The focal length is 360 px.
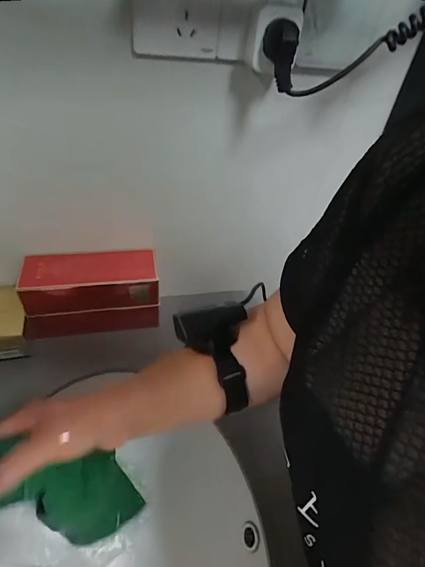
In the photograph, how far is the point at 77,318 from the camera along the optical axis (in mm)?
512

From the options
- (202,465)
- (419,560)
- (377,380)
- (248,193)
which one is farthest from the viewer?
(202,465)

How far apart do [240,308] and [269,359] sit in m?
0.062

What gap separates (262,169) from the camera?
1.612ft

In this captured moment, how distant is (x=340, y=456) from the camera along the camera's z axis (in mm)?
237

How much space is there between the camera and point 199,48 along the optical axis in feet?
1.152

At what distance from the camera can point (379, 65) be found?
42.6cm

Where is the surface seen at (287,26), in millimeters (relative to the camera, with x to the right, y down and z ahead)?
(68, -233, 325)

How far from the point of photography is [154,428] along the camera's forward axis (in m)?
0.348

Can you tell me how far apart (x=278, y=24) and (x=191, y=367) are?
1.103ft

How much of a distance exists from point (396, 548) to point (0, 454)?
286 mm

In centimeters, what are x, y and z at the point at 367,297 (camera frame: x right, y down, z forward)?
(9.9, 0.9, 23.0)

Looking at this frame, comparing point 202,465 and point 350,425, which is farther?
point 202,465

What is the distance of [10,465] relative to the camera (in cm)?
28.0

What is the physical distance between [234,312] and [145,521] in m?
0.368

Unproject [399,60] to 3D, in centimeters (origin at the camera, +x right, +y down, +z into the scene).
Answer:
(22.4, -26.7, 42.9)

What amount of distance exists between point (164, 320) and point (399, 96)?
19.00 inches

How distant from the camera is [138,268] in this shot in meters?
0.564

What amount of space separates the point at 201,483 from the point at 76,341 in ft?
0.963

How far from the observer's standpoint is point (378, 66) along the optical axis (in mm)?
426

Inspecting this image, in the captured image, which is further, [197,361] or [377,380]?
[197,361]

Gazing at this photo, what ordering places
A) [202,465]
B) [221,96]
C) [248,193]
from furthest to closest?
[202,465] → [248,193] → [221,96]

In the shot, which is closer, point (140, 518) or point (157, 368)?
point (157, 368)
